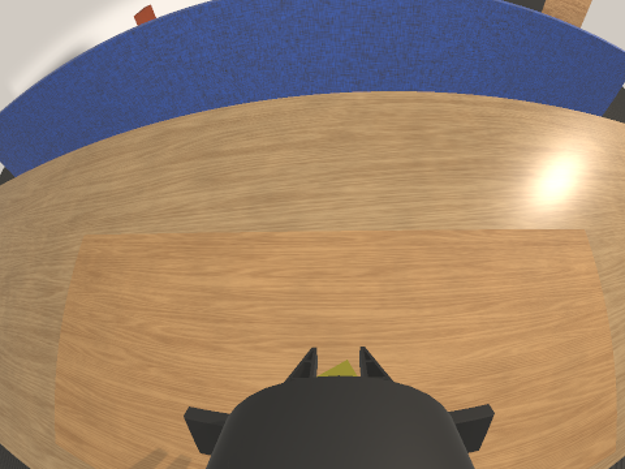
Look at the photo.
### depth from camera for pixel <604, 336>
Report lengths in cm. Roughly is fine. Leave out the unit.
18

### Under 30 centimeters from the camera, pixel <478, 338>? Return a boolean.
True

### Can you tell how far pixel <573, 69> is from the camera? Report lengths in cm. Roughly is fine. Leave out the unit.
38

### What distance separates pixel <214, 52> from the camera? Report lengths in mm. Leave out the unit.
433

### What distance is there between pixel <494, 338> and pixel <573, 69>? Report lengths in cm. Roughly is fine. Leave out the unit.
68

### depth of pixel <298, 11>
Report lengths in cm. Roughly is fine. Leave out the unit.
37

